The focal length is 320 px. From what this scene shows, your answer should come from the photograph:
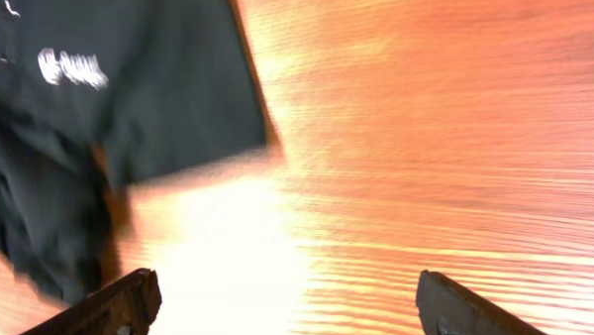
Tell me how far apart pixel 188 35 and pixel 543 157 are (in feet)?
0.826

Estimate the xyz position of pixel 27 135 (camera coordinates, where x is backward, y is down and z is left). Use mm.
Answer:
(-315, -33, 274)

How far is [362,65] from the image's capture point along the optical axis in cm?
20.9

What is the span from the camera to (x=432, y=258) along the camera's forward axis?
208mm

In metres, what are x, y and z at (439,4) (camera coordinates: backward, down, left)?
(-0.191, -0.096, -0.084)

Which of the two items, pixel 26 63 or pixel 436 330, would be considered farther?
pixel 26 63

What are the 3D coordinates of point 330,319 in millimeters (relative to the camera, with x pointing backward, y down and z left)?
(-236, 112, -24)

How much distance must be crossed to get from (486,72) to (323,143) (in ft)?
0.345

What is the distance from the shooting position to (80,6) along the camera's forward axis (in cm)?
28.4

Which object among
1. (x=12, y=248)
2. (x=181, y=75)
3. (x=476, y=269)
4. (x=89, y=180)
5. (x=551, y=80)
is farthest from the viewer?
(x=12, y=248)

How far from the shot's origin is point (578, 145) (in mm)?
176

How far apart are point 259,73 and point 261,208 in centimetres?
10.0

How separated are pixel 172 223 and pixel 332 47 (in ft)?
0.635

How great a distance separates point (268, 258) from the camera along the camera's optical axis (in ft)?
0.811

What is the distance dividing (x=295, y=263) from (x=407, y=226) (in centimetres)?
8.5

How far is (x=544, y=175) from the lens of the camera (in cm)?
18.3

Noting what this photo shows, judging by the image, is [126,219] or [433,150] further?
[126,219]

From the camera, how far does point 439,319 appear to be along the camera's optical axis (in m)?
0.084

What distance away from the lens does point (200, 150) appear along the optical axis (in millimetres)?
257

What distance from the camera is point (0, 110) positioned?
1.067 ft

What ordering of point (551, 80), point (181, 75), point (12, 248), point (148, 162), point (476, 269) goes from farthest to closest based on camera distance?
point (12, 248) > point (148, 162) > point (181, 75) > point (476, 269) > point (551, 80)

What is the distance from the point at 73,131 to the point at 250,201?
7.84 inches

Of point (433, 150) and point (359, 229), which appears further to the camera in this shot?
point (359, 229)
